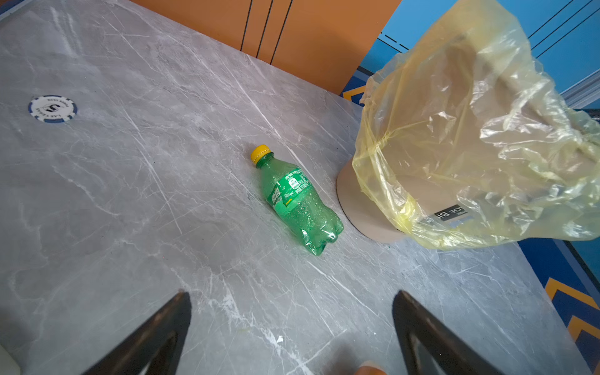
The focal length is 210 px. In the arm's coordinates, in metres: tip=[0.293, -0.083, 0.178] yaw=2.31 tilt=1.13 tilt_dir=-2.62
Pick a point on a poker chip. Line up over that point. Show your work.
Poker chip: at (51, 108)
Going straight down, the gripper lands at: (222, 328)
Gap right in the image: about -0.237 m
Gap up in the image: about 0.201 m
Image right, in the arm's axes = (cos(yaw), sin(yaw)) = (cos(2.31), sin(2.31)) = (-0.674, 0.739)
Image up, in the arm's axes = (-sin(yaw), cos(yaw)) = (-0.739, -0.674)
Move = gap right * image right + gap up * image up = -0.237 * (-0.674, 0.739) + 0.201 * (-0.739, -0.674) = (0.011, -0.311) m
New position = tip + move = (0.293, -0.083) + (0.011, -0.311) = (0.304, -0.394) m
Distance to move = sqrt(0.011^2 + (-0.311)^2) = 0.311 m
Lined up to begin with (within 0.02 m)? 0.311 >= 0.02, so no
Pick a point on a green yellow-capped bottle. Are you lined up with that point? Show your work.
Green yellow-capped bottle: at (313, 222)
Going straight down, the gripper lands at: (222, 328)
Gap right in the image: about 0.082 m
Gap up in the image: about 0.103 m
Image right, in the arm's axes = (cos(yaw), sin(yaw)) = (cos(2.31), sin(2.31)) = (-0.674, 0.739)
Image up, in the arm's axes = (-sin(yaw), cos(yaw)) = (-0.739, -0.674)
Move = gap right * image right + gap up * image up = 0.082 * (-0.674, 0.739) + 0.103 * (-0.739, -0.674) = (-0.131, -0.009) m
New position = tip + move = (0.293, -0.083) + (-0.131, -0.009) = (0.162, -0.092) m
Distance to move = sqrt((-0.131)^2 + (-0.009)^2) = 0.131 m
Lined up (within 0.02 m)? 0.131 >= 0.02, so no
